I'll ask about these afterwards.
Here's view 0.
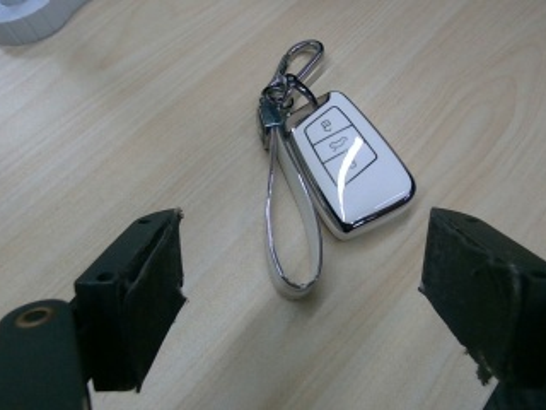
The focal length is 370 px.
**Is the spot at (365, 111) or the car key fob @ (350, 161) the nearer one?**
car key fob @ (350, 161)

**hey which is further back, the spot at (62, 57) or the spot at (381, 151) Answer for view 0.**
spot at (62, 57)

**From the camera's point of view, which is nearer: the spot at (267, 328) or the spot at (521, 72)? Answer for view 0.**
spot at (267, 328)

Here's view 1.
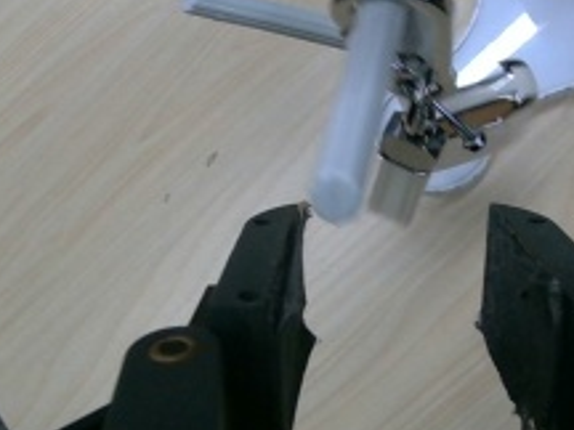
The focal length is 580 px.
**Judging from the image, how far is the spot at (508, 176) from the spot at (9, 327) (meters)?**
0.288

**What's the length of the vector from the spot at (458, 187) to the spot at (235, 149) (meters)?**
0.120

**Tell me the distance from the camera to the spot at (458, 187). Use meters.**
0.264

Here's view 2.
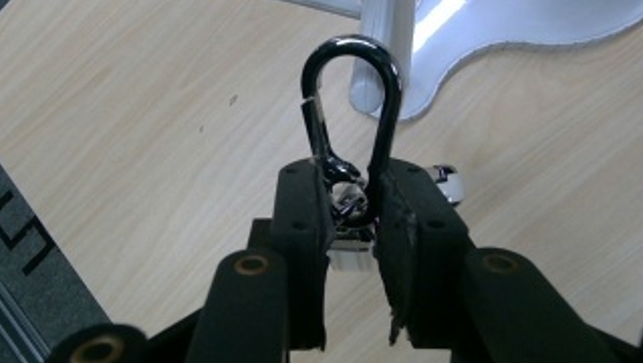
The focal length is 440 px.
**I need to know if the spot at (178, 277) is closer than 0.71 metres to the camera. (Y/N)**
Y

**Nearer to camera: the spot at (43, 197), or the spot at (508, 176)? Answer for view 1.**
spot at (508, 176)

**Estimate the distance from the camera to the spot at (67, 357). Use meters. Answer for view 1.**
0.334

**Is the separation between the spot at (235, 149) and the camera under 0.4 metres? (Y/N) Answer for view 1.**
Y

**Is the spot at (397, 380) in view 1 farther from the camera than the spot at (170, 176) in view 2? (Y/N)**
N

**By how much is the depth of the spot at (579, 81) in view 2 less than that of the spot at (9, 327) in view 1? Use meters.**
0.063

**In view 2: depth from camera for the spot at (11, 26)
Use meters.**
0.363

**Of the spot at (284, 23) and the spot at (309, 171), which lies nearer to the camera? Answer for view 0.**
spot at (309, 171)

